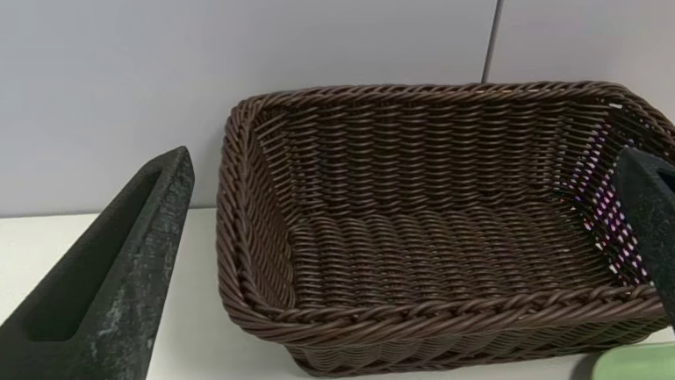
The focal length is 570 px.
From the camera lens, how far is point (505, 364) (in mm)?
356

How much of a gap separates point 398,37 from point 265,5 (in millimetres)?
91

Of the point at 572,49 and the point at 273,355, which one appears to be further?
the point at 572,49

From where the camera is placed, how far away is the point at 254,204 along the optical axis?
1.157 ft

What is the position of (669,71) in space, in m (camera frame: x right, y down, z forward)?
(0.254, -0.090, 0.421)

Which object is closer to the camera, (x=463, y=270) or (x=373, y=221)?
(x=463, y=270)

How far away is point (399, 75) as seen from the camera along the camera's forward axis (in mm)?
403

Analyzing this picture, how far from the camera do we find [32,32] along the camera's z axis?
36.5 centimetres

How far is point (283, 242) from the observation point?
0.412 meters

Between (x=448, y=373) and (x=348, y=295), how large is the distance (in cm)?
8.2

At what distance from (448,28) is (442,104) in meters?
0.053

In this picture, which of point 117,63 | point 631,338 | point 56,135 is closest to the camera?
point 631,338

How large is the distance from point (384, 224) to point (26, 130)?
270 millimetres

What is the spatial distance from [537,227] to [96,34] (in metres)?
0.345

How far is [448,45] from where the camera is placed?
391mm

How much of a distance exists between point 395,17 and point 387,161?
0.105 m

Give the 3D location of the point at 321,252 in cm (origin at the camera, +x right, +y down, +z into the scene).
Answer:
(-1.1, 4.5, 41.5)

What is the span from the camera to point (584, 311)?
0.899ft

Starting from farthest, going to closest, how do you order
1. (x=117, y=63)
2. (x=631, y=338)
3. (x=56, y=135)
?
(x=56, y=135) → (x=117, y=63) → (x=631, y=338)

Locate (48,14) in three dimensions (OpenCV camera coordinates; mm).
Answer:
(-182, -111, 358)

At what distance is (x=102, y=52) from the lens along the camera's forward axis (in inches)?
14.82

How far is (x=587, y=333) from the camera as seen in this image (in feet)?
1.080

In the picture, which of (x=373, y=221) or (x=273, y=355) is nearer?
(x=273, y=355)
